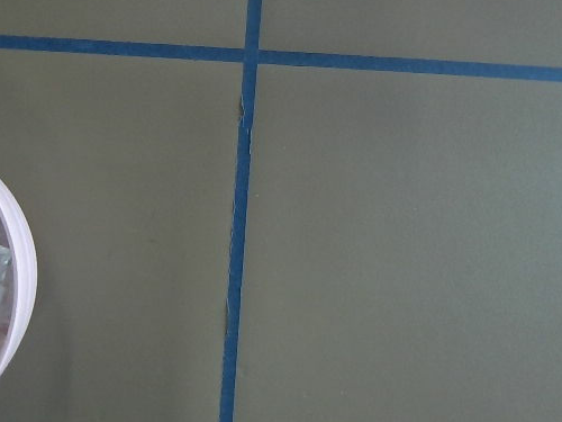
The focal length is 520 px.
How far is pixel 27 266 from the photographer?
306 mm

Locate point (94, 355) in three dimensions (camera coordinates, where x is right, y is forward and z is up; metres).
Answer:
(-0.138, 0.379, -0.107)

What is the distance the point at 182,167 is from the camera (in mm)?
379

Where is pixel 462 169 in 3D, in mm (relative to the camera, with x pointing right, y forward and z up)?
(133, 389, 31)

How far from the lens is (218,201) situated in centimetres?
38.1

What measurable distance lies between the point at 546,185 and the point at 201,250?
0.26m

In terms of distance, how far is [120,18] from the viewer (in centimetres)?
37.6

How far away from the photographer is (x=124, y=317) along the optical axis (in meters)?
0.38

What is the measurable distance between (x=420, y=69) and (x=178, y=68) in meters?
0.18

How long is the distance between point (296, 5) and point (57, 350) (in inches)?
12.19

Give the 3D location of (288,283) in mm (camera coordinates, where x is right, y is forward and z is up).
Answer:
(5, 384, -53)

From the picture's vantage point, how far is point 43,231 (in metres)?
0.38

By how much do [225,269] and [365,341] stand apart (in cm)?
11.6

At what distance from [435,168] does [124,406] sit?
0.29 meters

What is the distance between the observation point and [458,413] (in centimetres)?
39.2

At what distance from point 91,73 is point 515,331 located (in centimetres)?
36.5

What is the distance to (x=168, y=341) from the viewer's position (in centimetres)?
38.1

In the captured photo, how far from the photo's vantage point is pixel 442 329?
0.39 meters
